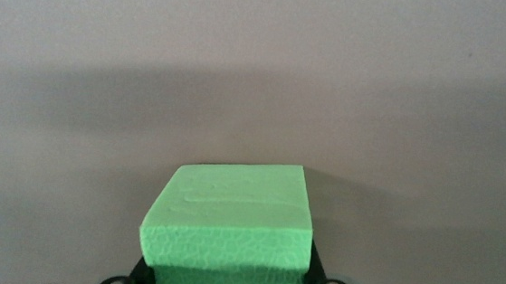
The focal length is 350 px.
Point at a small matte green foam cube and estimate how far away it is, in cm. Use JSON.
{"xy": [226, 230], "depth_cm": 11.9}
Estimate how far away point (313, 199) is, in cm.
17.2
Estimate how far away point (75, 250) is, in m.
0.201
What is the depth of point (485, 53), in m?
0.142
